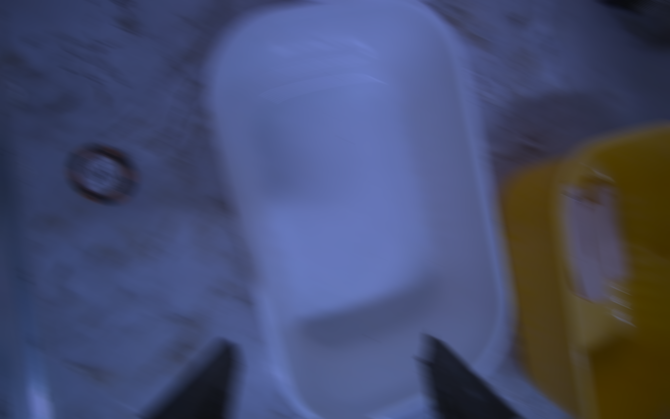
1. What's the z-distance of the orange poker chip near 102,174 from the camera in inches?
around 6.9 in
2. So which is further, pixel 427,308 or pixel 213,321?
pixel 427,308
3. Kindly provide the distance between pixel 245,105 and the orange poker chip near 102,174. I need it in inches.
around 4.6 in
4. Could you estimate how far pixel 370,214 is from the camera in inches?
around 8.4 in
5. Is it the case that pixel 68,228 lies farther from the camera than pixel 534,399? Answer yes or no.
no
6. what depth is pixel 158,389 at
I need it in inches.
around 7.4 in
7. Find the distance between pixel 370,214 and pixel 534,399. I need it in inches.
around 10.4 in
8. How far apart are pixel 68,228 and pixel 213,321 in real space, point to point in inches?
around 4.9 in
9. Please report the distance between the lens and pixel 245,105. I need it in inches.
around 7.4 in
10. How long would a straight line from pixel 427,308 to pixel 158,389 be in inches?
around 9.3 in
